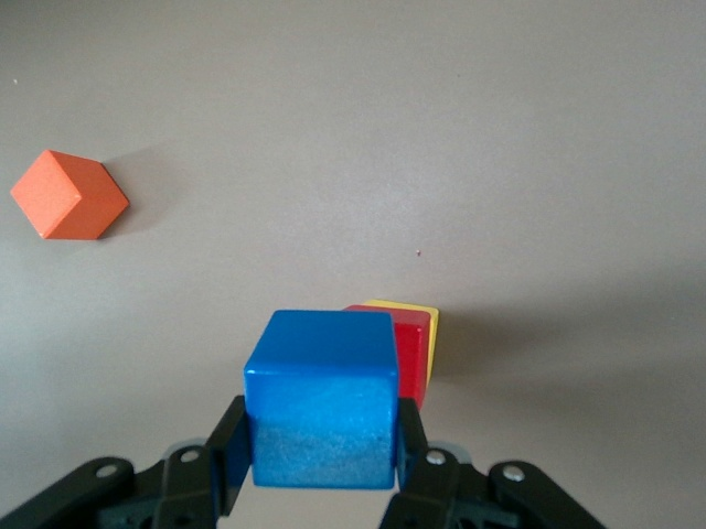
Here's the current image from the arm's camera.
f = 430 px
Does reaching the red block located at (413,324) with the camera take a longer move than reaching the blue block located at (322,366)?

yes

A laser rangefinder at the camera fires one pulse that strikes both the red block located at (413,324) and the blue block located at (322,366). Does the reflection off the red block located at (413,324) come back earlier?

no

